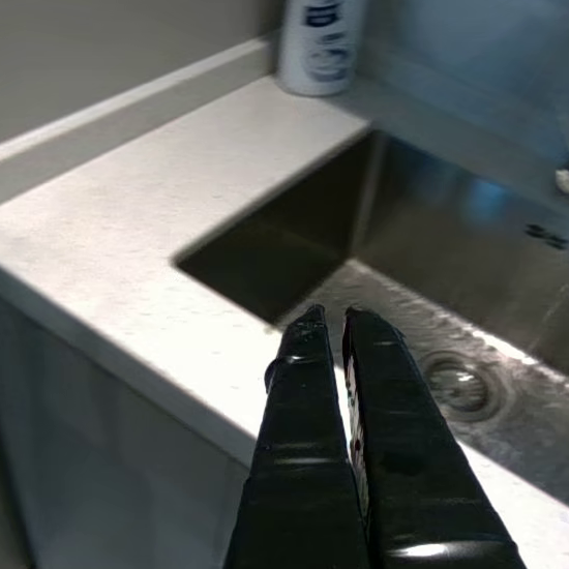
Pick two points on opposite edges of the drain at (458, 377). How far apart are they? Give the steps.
Physical size ≈ 10.0 cm
Edge pixels: (445, 353), (481, 419)
Size in the image = √((481 − 445)² + (419 − 353)²) = 75 px
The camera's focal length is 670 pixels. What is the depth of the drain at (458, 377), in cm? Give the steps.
Depth = focal length × physical size / size in the image = 670 × 10.0 / 75 = 89.3 cm
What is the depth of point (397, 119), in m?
0.84
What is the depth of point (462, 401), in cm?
83.0
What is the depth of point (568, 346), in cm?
85.1
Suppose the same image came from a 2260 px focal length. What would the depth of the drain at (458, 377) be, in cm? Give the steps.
Depth = focal length × physical size / size in the image = 2260 × 10.0 / 75 = 301.3 cm
